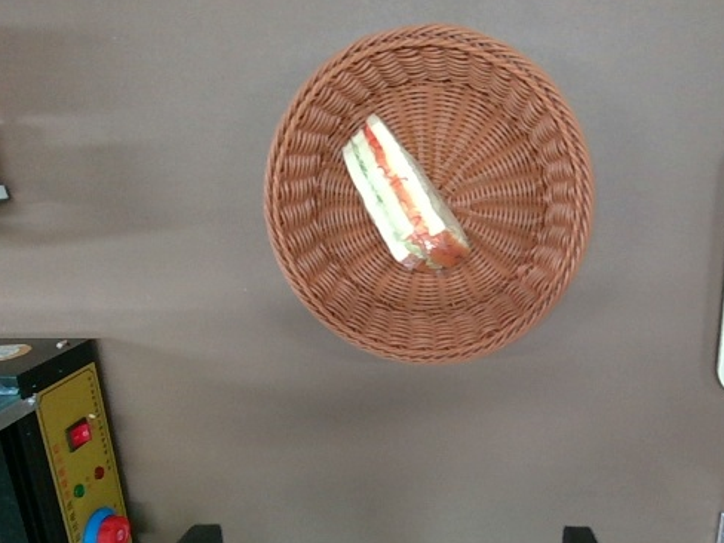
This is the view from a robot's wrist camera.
### need width of the wicker basket
(Unit: centimetres)
The wicker basket: about 28.9 centimetres.

